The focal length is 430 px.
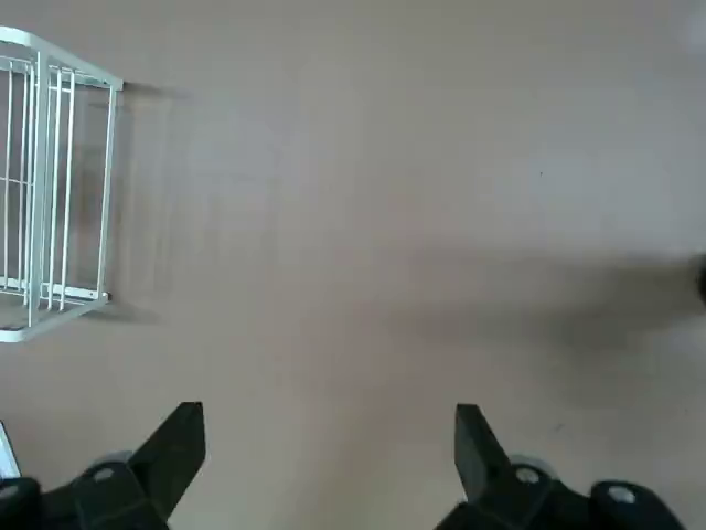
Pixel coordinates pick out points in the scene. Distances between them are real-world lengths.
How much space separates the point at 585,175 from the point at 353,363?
0.437m

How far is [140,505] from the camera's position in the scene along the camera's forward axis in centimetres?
7.9

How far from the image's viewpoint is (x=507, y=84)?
0.590m

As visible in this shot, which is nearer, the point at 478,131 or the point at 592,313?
the point at 478,131

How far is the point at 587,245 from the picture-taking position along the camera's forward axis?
628 millimetres

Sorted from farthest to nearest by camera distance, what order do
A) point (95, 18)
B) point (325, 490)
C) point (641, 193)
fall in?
point (325, 490) → point (641, 193) → point (95, 18)

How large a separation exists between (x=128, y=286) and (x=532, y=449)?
2.214ft

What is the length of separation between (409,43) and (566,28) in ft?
0.705

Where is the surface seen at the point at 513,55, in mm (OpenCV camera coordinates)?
(218, -296, 584)

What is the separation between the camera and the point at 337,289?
2.082 feet

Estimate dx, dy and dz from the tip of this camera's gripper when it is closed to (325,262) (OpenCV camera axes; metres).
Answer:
(-0.034, -0.063, 0.472)

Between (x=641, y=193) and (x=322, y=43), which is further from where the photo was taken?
(x=641, y=193)

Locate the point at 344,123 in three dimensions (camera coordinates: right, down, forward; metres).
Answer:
(-0.014, -0.206, 0.596)

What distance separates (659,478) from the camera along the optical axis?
2.264 feet

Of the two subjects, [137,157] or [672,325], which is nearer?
[137,157]

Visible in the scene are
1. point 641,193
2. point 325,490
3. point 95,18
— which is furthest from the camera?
point 325,490

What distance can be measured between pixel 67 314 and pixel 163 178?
0.719 ft

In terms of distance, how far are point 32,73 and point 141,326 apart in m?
0.361

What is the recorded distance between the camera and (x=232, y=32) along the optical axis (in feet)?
1.885

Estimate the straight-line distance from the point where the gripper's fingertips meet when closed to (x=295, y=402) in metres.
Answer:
0.536

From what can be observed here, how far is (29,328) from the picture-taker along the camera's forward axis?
469mm

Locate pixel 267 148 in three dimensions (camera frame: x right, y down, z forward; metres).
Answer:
(-0.123, -0.172, 0.600)

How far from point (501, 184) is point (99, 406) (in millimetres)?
695

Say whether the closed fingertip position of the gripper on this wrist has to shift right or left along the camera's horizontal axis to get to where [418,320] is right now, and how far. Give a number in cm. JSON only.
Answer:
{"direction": "right", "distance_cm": 10.4}

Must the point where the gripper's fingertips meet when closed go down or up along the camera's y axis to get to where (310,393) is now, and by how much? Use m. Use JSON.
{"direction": "down", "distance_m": 0.139}

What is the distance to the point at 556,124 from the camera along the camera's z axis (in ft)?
1.965

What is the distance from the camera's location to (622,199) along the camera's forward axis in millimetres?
617
